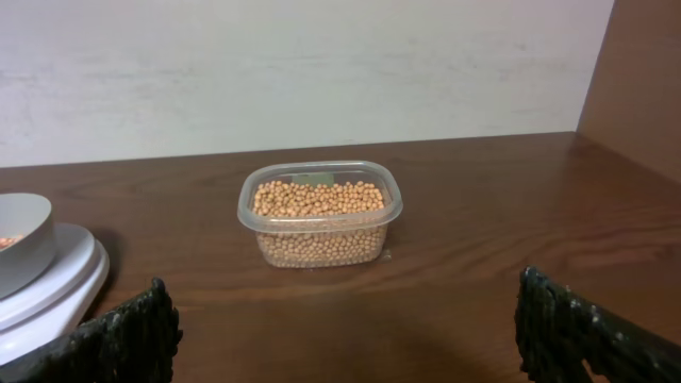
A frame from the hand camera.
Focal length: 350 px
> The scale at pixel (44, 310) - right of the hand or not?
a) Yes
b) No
b
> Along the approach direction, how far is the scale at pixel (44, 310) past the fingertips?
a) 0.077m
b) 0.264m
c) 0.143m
c
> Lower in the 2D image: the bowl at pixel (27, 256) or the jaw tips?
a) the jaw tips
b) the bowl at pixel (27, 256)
a
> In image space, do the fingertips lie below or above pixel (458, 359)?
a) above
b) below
a
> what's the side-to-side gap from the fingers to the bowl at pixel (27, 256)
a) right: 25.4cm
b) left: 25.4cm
b
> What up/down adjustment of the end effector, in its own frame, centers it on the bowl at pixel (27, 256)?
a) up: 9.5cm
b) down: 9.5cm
b
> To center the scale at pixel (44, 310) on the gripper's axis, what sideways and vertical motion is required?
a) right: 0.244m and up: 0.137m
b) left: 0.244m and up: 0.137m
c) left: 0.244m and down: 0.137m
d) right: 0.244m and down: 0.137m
c
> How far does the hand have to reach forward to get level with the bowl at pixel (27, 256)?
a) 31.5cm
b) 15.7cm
b
